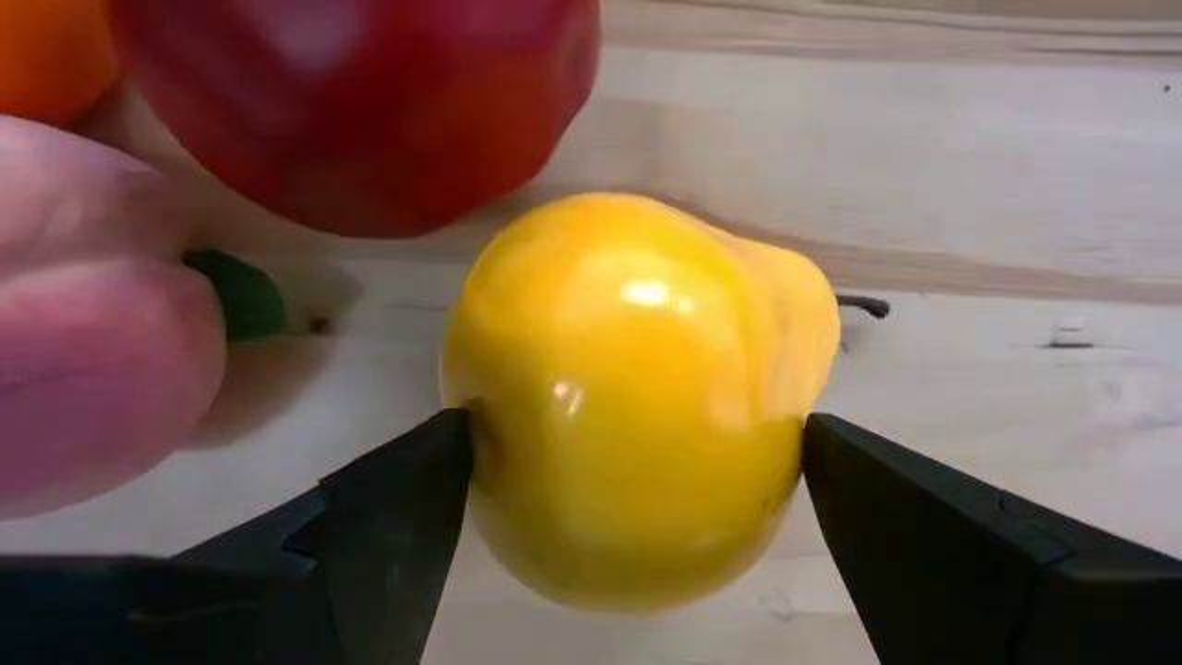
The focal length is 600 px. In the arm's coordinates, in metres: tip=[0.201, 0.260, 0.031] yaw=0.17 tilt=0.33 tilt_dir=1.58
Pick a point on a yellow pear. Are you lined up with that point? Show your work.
Yellow pear: at (647, 331)
Where the gripper would land: (650, 441)
Offset right in the picture ≈ -0.003 m
Offset up in the picture ≈ 0.020 m
Picture right, in the arm's axes = (cos(yaw), sin(yaw)) = (cos(0.17), sin(0.17)) = (0.986, 0.169)
Picture up, in the arm's axes = (-sin(yaw), cos(yaw)) = (-0.169, 0.986)
Move = offset right · picture right + offset up · picture up = -0.003 · (0.986, 0.169) + 0.020 · (-0.169, 0.986) = (-0.006, 0.019) m
Goal = tip + move = (0.201, 0.260) + (-0.006, 0.019) = (0.195, 0.279) m
Length of the move = √((-0.006)² + 0.019²) = 0.01992 m
Lined up (within 0.02 m)? 0.01992 < 0.02, so yes
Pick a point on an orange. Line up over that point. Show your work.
Orange: at (60, 65)
Where the gripper would land: (650, 441)
Offset right in the picture ≈ -0.118 m
Offset up in the picture ≈ 0.074 m
Picture right, in the arm's axes = (cos(yaw), sin(yaw)) = (cos(0.17), sin(0.17)) = (0.986, 0.169)
Picture up, in the arm's axes = (-sin(yaw), cos(yaw)) = (-0.169, 0.986)
Move = offset right · picture right + offset up · picture up = -0.118 · (0.986, 0.169) + 0.074 · (-0.169, 0.986) = (-0.129, 0.053) m
Goal = tip + move = (0.201, 0.260) + (-0.129, 0.053) = (0.072, 0.313) m
Length of the move = √((-0.129)² + 0.053²) = 0.139 m
Lined up before the move (within 0.02 m)? 0.139 ≥ 0.02, so no
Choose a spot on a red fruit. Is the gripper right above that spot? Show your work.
Red fruit: at (372, 111)
Where the gripper would land: (650, 441)
Offset right in the picture ≈ -0.044 m
Offset up in the picture ≈ 0.052 m
Picture right, in the arm's axes = (cos(yaw), sin(yaw)) = (cos(0.17), sin(0.17)) = (0.986, 0.169)
Picture up, in the arm's axes = (-sin(yaw), cos(yaw)) = (-0.169, 0.986)
Move = offset right · picture right + offset up · picture up = -0.044 · (0.986, 0.169) + 0.052 · (-0.169, 0.986) = (-0.052, 0.044) m
Goal = tip + move = (0.201, 0.260) + (-0.052, 0.044) = (0.149, 0.304) m
Length of the move = √((-0.052)² + 0.044²) = 0.068 m
Lined up (within 0.02 m)? 0.068 ≥ 0.02, so no
